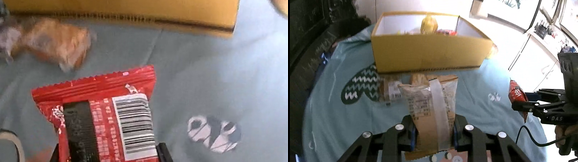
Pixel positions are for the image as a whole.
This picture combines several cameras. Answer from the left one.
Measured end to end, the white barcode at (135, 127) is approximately 1 inch.
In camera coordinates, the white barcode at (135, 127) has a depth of 4 inches.
